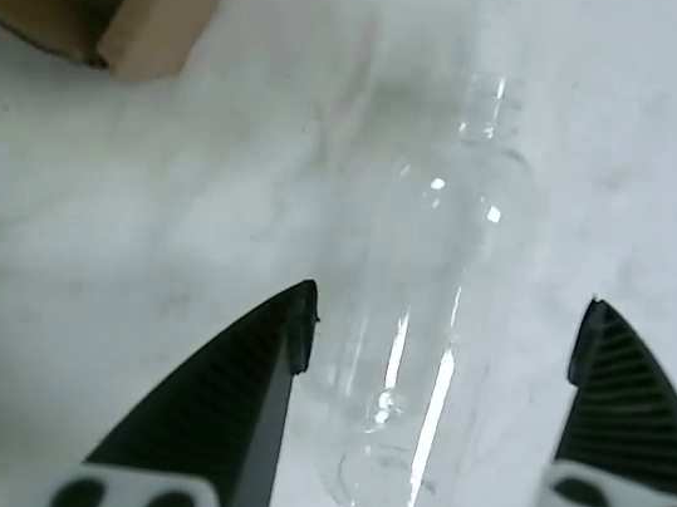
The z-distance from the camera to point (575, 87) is 0.163 metres.
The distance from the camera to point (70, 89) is 0.158 metres.
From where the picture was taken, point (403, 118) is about 0.163 metres away.
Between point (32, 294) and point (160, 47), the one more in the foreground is point (160, 47).
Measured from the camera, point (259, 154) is 0.164 metres away.
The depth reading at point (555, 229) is 0.174 metres.
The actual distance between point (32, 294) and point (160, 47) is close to 0.090 metres.
